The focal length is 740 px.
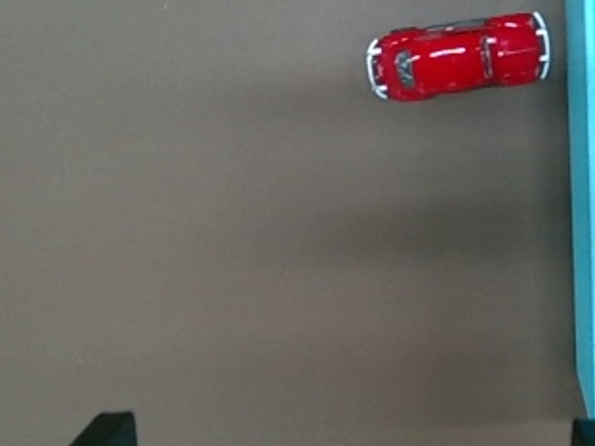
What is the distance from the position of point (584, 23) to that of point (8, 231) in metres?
0.42

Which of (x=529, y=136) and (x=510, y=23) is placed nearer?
(x=510, y=23)

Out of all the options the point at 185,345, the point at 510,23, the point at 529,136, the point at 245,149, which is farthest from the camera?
the point at 185,345

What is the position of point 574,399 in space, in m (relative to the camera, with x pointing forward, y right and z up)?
(0.536, 0.207, -0.132)

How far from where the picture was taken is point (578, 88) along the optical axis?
410 mm

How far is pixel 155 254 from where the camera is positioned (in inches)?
21.67

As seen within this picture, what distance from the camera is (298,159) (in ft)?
1.68

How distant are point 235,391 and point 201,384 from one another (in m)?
0.03

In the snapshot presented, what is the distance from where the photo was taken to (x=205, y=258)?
0.55 meters

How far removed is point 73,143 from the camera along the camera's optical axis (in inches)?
21.03

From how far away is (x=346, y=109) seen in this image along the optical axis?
498 mm

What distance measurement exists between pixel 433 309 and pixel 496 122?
0.469 feet

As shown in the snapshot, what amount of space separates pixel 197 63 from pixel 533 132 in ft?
0.76

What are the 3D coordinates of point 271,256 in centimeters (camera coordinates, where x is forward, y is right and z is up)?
(53.8, -1.7, -2.3)

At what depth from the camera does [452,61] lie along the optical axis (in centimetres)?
43.9

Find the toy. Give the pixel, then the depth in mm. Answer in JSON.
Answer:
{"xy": [460, 56], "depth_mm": 438}

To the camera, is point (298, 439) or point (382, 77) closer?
point (382, 77)

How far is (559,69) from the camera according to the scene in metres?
0.47
